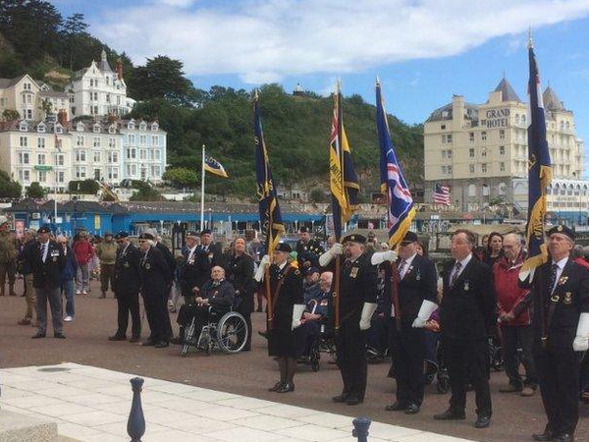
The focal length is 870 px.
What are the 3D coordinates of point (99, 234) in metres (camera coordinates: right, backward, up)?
(-14.52, -65.37, -0.99)

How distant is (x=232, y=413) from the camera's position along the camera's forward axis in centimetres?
961

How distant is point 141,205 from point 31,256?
58803 millimetres

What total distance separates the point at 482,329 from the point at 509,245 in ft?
7.73

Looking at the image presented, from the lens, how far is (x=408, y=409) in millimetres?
9562

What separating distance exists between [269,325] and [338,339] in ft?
4.17

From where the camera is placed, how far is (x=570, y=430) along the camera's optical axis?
26.0 feet

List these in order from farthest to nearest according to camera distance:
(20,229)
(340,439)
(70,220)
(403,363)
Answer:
(70,220) > (20,229) > (403,363) > (340,439)

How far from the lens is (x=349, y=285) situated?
1015 cm

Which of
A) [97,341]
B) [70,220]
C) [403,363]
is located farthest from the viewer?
[70,220]

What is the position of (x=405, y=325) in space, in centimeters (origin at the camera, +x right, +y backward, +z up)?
(125, -966, -117)

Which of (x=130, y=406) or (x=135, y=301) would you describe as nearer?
(x=130, y=406)

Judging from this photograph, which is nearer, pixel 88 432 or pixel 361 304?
pixel 88 432

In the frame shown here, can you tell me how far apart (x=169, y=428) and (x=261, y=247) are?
18.0 m

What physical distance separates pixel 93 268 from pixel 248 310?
18552 mm

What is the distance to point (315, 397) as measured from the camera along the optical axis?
35.2ft

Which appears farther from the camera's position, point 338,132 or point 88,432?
point 338,132

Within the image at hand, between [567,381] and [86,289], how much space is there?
2197 cm

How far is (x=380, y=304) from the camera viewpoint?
1188 cm

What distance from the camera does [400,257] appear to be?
10164 millimetres

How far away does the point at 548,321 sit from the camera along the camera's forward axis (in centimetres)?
807

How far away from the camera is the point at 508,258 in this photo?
11311 millimetres

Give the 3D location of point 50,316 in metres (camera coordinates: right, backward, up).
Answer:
(-5.87, -21.17, -2.31)
